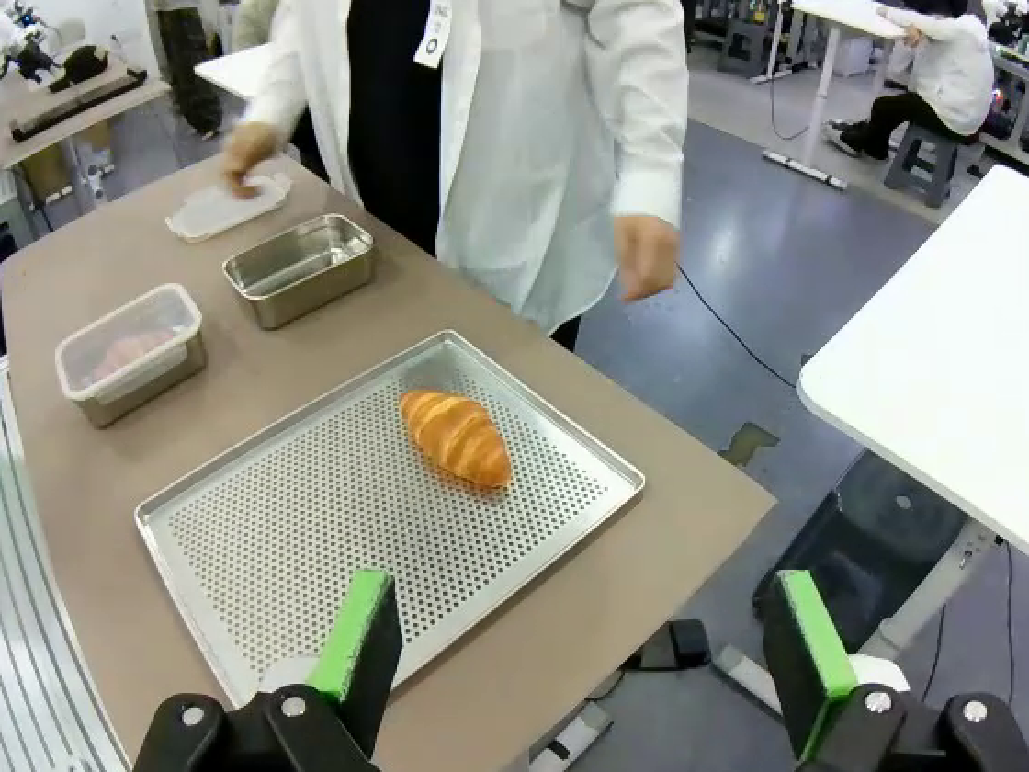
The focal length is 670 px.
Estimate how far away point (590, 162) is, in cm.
86.9
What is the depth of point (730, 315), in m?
2.296
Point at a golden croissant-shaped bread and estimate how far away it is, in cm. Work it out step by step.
Pixel: (456, 432)
Edge pixels: (441, 466), (474, 400)
Span in the image = sqrt((474 - 441)^2 + (466 - 400)^2) = 74 px
Physical span: about 6.9 cm
Depth = focal length * physical span / span in the image = 670 * 6.9 / 74 = 62.5 cm
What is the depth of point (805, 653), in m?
0.106
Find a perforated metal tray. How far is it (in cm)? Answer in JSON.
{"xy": [260, 539], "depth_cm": 54.6}
